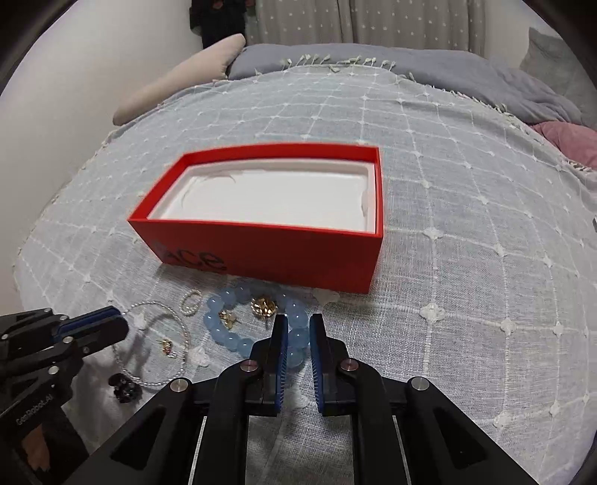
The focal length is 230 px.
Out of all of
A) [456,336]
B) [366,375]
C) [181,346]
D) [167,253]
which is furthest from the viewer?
[167,253]

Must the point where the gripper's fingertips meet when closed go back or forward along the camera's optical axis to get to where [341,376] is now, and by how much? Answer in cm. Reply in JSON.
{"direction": "back", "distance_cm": 5.3}

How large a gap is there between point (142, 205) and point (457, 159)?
35.2 cm

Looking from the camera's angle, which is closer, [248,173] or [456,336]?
[456,336]

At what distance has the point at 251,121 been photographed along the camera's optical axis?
1.095ft

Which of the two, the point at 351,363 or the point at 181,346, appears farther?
the point at 181,346

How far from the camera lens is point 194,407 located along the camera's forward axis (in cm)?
6.3

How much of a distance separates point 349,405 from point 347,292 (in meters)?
0.089

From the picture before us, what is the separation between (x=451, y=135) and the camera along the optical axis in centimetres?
26.0

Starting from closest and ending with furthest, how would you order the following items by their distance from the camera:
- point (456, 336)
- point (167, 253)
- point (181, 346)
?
point (456, 336), point (181, 346), point (167, 253)

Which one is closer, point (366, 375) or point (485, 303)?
point (366, 375)

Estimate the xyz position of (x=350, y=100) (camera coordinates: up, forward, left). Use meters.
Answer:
(0.313, 0.354, -0.097)

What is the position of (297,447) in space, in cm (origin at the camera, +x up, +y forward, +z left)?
(-10.2, 9.8, 0.1)

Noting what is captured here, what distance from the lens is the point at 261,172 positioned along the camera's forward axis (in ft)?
0.579

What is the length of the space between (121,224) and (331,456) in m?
0.327

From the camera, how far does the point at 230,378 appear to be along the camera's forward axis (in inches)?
2.79

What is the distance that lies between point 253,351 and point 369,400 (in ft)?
0.167

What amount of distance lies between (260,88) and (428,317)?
2.132ft

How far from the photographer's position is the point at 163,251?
0.543 ft

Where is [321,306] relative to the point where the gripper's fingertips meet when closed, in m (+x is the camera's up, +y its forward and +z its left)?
(0.009, 0.017, -0.013)

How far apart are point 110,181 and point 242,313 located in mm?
440

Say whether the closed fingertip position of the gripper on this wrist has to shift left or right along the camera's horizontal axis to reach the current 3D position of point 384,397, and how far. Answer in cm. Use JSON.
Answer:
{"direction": "right", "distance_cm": 2.6}

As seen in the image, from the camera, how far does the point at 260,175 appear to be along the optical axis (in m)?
0.175

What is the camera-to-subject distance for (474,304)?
0.127 meters

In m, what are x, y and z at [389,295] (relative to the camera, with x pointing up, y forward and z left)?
(-0.021, 0.143, -0.059)

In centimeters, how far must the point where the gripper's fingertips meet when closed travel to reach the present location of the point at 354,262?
4.8

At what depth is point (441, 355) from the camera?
0.376ft
